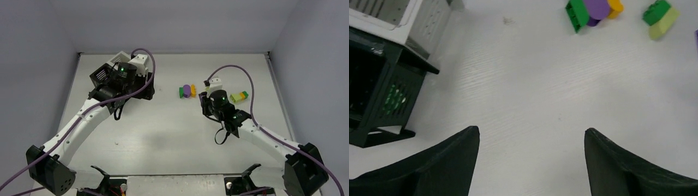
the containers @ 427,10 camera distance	11 inches.
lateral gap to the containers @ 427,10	Left: 5 inches.
